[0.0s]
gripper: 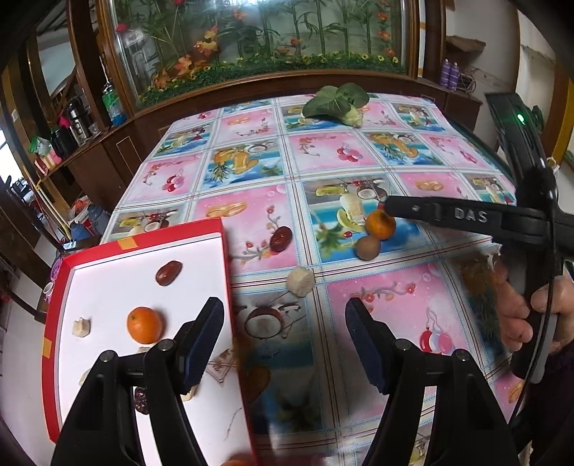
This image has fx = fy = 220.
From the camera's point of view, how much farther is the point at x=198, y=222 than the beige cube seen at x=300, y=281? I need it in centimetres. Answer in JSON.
{"estimate_cm": 4.1}
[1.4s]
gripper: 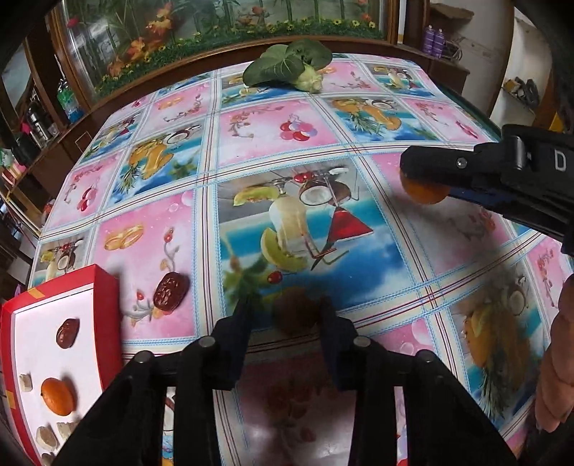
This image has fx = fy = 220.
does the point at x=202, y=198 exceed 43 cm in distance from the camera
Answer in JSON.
{"estimate": false}
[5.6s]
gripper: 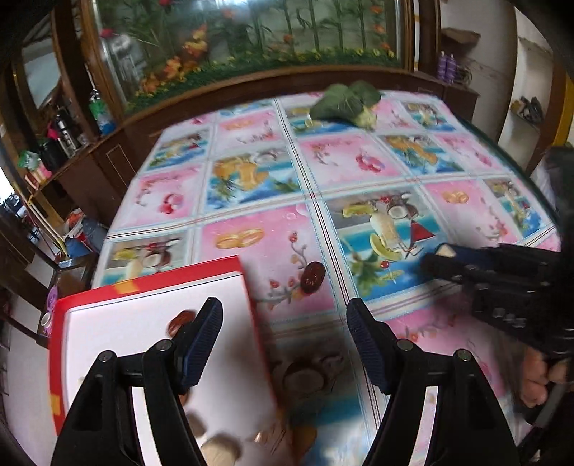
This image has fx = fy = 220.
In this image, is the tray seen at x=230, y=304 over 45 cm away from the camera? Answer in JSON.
{"estimate": false}
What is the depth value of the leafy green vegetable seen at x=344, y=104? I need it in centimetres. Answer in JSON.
{"estimate_cm": 33.5}
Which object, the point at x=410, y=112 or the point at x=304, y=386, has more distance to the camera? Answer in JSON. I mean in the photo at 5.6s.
{"estimate": "point at x=410, y=112"}
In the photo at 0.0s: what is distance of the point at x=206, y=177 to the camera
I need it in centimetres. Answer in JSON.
{"estimate_cm": 32.1}
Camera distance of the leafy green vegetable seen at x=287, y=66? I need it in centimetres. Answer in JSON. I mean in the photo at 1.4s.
{"estimate_cm": 24.8}
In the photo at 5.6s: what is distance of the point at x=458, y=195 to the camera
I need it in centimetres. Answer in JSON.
{"estimate_cm": 23.3}
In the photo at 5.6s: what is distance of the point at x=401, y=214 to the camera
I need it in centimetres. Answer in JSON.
{"estimate_cm": 22.5}
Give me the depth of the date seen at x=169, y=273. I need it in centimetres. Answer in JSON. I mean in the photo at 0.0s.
{"estimate_cm": 19.7}
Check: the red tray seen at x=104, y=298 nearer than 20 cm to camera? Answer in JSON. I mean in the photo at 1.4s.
{"estimate": true}
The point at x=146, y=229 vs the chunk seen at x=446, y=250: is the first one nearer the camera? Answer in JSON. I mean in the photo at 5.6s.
{"estimate": false}
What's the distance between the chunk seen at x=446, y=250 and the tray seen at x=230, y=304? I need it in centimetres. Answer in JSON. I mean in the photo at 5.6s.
{"estimate_cm": 18.8}
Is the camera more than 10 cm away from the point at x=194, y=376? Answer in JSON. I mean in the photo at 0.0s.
{"estimate": false}
